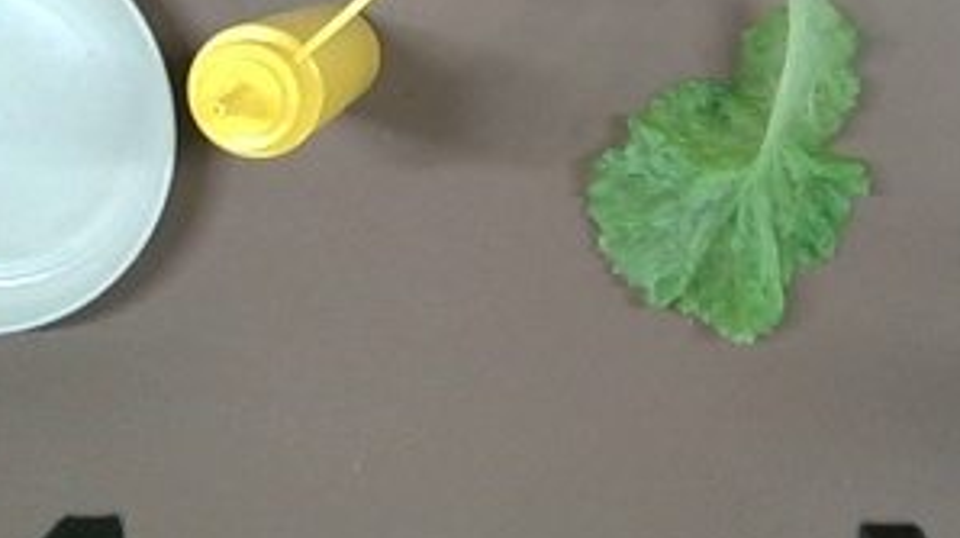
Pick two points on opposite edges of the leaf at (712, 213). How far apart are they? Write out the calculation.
Physical size ≈ 13.8 cm
Opposite edges: (633, 285), (858, 83)
Apparent size = √((858 - 633)² + (285 - 83)²) = 302 px
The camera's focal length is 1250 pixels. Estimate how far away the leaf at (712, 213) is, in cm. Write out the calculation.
Distance = focal length × physical size / apparent size = 1250 × 13.8 / 302 = 57.1 cm
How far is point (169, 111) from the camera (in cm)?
55.9
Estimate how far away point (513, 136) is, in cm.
57.9
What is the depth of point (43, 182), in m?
0.577
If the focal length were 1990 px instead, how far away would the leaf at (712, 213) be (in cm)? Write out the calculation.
Distance = focal length × physical size / apparent size = 1990 × 13.8 / 302 = 90.9 cm
